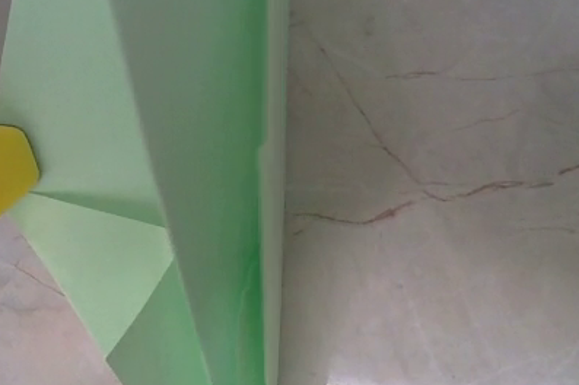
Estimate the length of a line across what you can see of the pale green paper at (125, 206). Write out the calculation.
Actual size ≈ 7.0 cm
Opposite edges: (20, 204), (282, 211)
Size in the image = √((282 - 20)² + (211 - 204)²) = 262 px
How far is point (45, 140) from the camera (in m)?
0.14
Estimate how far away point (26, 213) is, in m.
0.16
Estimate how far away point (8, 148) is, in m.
0.14
